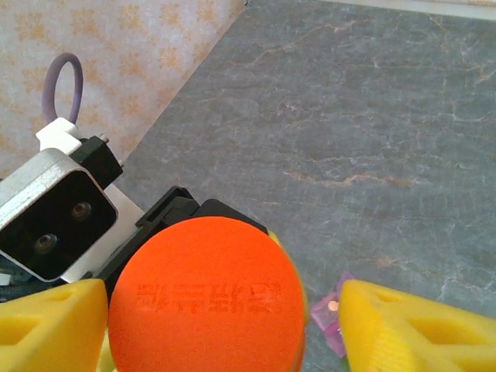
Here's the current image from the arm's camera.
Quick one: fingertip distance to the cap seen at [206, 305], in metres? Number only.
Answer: 0.010
